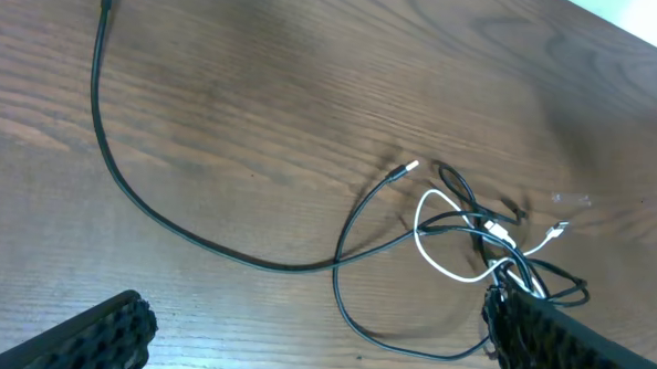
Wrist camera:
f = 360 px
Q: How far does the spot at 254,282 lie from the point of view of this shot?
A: Roughly 0.321 metres
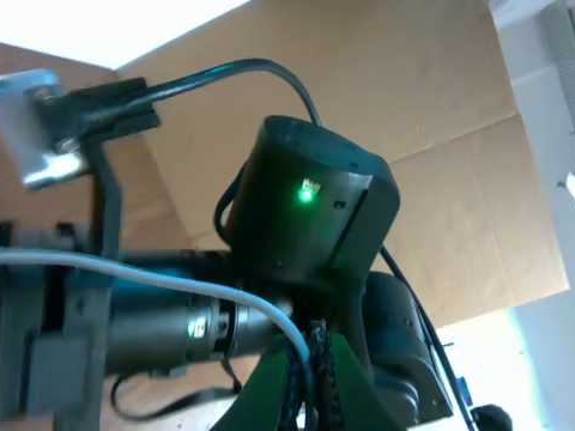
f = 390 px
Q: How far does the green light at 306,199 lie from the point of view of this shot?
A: Roughly 0.167 metres
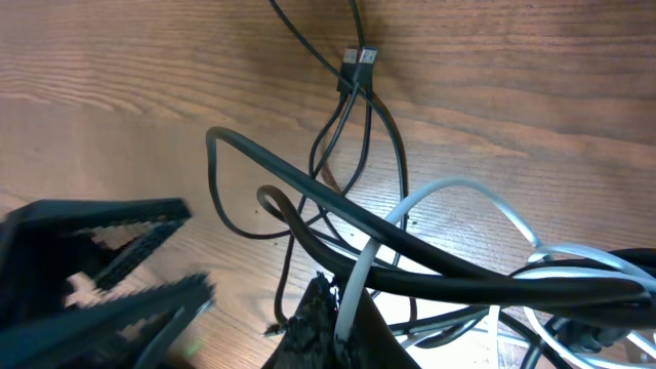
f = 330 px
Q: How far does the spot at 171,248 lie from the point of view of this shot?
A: Roughly 0.468 metres
